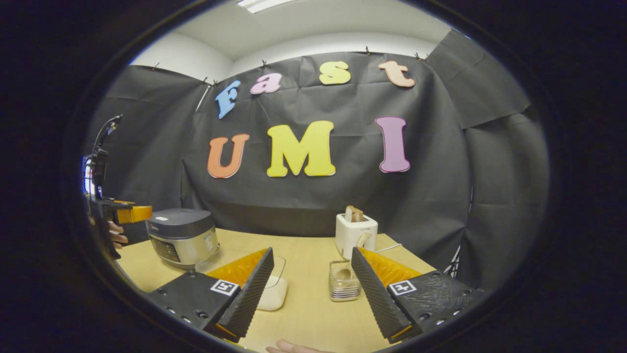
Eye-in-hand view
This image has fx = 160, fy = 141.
Tell me the distance from the camera to pixel (265, 233). Use mm.
841 millimetres, roughly.
Assess if pixel (239, 143) is at a larger distance from the camera than pixel (323, 246). Answer yes or no.
yes
Say the depth of pixel (209, 158). Use mm.
Somewhere near 905 millimetres.
